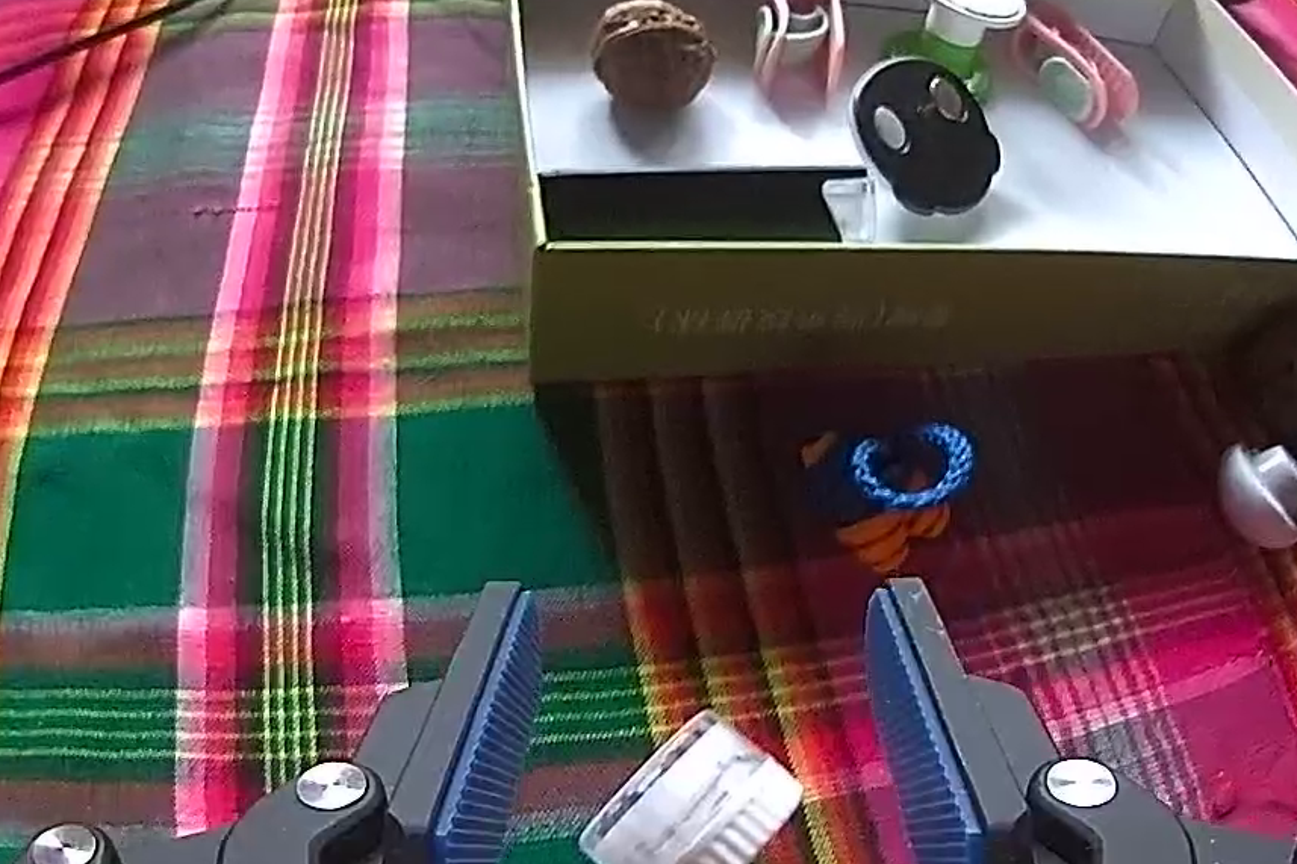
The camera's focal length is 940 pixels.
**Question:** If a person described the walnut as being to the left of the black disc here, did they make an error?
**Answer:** no

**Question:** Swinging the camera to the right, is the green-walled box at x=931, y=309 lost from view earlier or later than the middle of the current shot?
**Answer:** later

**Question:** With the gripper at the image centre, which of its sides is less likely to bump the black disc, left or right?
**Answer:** left

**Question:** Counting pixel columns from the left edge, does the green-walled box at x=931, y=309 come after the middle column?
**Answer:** yes

